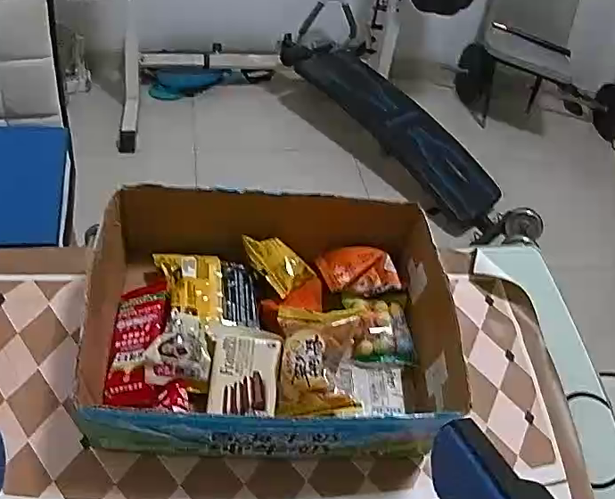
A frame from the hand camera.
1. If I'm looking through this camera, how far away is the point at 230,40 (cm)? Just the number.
202.8
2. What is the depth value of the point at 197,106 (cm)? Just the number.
196.2
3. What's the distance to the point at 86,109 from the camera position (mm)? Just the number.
1863
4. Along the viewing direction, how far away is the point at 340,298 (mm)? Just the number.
565
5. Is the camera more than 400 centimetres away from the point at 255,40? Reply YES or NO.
NO.
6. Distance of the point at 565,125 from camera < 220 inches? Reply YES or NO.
YES.
